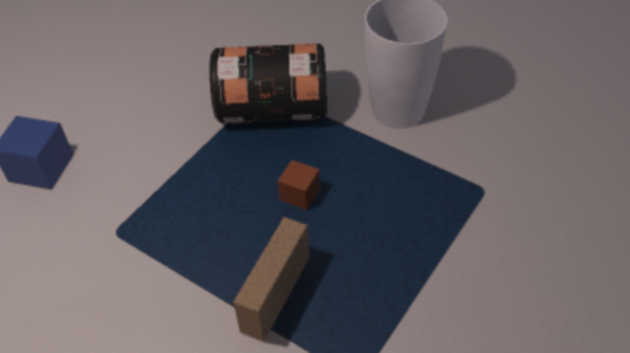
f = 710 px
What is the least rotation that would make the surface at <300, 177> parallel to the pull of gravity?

around 90°

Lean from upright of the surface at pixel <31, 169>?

around 0°

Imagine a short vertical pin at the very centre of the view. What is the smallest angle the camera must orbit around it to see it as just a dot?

around 41°

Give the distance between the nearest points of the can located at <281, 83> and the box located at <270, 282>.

around 139 mm

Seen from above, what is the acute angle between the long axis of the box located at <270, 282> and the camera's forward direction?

around 26°

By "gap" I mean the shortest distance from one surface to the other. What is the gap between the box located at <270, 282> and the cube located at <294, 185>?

around 47 mm

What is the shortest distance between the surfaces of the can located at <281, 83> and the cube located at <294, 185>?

around 59 mm

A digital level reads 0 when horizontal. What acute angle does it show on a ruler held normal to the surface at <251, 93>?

around 28°

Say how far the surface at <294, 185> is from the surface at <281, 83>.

around 104 mm

